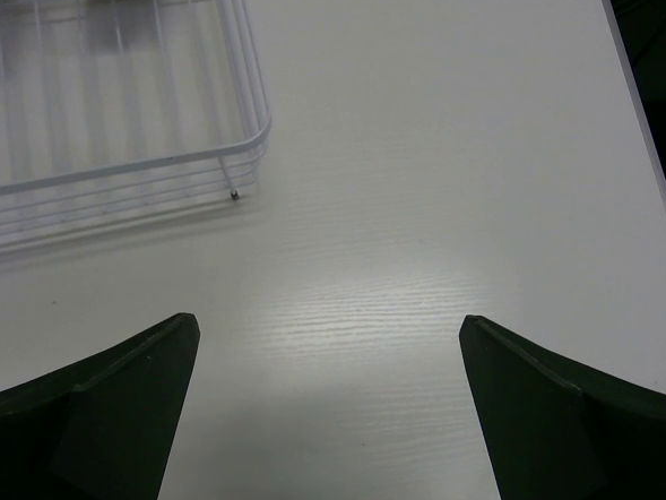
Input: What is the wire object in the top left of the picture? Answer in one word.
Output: Basket
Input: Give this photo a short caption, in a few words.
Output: White wire rack on a pale surface
Input: Tell me the distance from the viewpoint to the table at column 438, row 155. Answer in inches. Answer in JSON.
Output: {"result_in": 14.9}
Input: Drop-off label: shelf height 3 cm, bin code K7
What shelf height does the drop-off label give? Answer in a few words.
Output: 3 cm
Input: Tell me the distance between the spot at pixel column 426, row 465 and the table at column 438, row 155. Answer in inches. Answer in JSON.
Output: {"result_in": 9.6}
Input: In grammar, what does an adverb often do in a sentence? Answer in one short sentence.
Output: An adverb often describes how, when or where an action happens.
Input: Is the spot at pixel column 339, row 187 or the spot at pixel column 321, row 444 the nearer one? Answer in JSON.
Output: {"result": "spot at pixel column 321, row 444"}
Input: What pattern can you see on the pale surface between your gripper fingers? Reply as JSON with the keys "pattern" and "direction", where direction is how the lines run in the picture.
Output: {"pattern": "wood grain", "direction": "roughly horizontal"}
